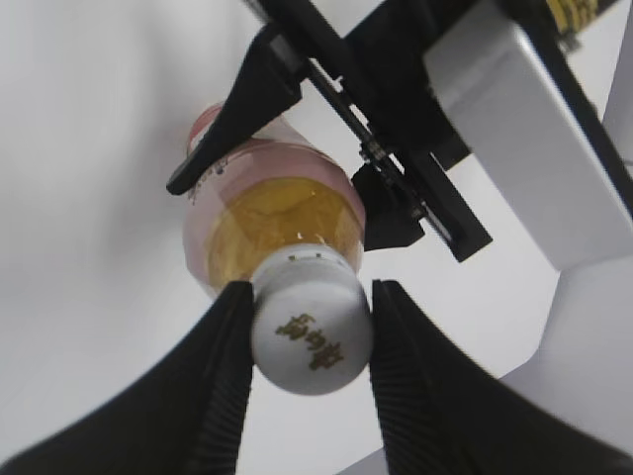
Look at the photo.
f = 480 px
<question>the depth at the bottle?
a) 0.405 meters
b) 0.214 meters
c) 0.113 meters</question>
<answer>c</answer>
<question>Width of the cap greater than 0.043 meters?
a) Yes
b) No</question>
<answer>b</answer>
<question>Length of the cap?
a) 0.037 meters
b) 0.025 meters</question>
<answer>a</answer>
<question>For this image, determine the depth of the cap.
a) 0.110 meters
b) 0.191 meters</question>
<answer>a</answer>
